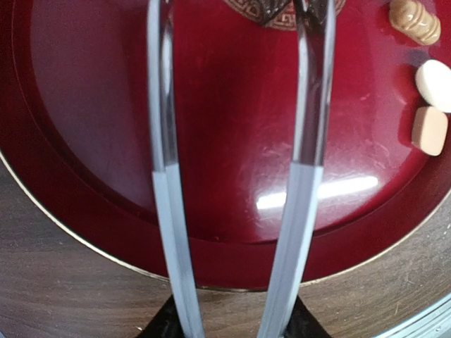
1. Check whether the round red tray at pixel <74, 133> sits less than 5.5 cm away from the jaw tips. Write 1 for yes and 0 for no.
0
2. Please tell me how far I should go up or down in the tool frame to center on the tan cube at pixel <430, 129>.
up 6.9 cm
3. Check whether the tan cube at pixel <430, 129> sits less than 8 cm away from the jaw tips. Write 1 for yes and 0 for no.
0
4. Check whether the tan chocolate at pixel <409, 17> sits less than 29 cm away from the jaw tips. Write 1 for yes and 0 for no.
1
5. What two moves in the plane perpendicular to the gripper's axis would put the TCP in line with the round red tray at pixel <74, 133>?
left 7.5 cm, then up 6.6 cm
